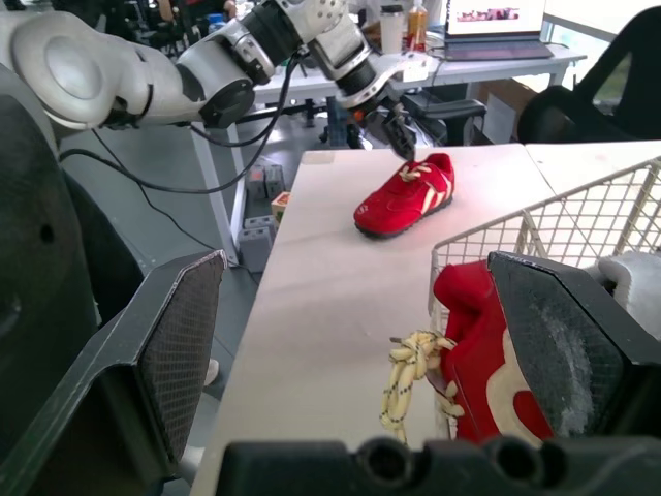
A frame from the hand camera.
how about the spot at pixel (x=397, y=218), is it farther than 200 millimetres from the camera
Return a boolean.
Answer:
True
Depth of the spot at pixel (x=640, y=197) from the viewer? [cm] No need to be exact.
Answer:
About 26 centimetres.
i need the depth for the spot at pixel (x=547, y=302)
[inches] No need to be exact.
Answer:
About 3 inches.
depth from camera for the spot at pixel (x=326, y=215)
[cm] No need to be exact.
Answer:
About 56 centimetres.
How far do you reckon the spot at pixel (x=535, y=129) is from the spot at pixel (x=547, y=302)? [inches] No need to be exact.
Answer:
About 53 inches.
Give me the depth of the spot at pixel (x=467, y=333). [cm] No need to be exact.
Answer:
About 19 centimetres.
